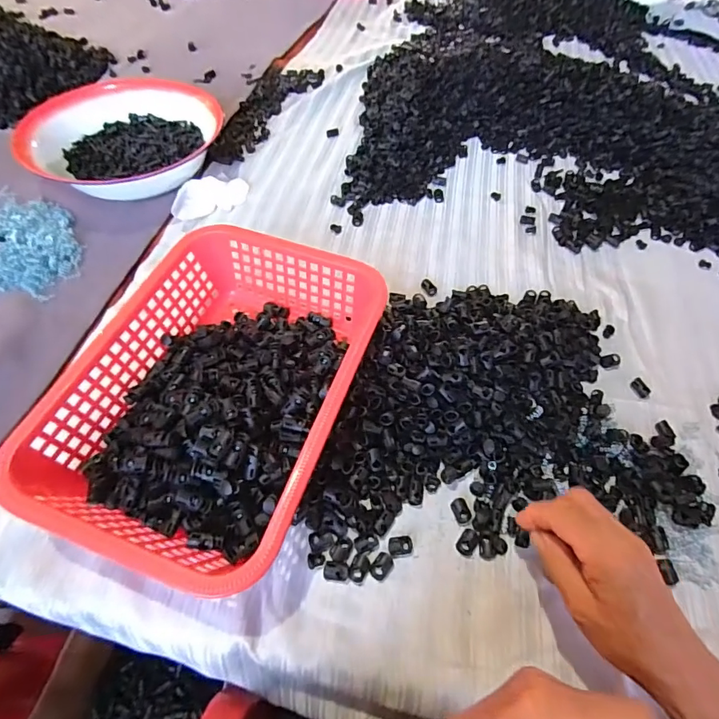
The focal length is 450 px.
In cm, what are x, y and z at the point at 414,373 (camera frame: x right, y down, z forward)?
(5.5, 1.3, 44.0)

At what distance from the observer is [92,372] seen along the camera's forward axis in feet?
1.283

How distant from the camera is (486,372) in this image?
1.441ft

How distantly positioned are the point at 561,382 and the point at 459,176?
0.366m

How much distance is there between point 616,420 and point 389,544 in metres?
0.253

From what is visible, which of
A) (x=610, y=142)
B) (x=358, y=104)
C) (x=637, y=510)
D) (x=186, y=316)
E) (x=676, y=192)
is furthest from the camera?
(x=358, y=104)

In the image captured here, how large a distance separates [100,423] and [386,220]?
1.336 ft

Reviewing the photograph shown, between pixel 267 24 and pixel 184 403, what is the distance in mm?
888

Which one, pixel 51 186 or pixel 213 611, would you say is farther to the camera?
pixel 51 186

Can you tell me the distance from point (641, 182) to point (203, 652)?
76.6 centimetres

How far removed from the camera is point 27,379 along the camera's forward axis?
0.471 metres

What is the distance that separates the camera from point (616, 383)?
466 millimetres

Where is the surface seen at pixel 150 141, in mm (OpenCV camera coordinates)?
(-295, -310, 641)

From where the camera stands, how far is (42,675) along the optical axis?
0.603 metres

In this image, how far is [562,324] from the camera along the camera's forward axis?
47.3 cm

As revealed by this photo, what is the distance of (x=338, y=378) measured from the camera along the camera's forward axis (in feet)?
1.236

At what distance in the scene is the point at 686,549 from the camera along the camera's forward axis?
38.2cm

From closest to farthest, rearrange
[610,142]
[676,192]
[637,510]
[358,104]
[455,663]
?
[455,663]
[637,510]
[676,192]
[610,142]
[358,104]

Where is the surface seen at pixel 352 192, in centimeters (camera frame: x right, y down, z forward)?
(-0.8, -23.5, 62.2)

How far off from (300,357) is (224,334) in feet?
0.282

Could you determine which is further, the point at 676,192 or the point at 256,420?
the point at 676,192

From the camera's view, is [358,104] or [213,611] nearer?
[213,611]

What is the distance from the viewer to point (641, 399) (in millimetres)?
456
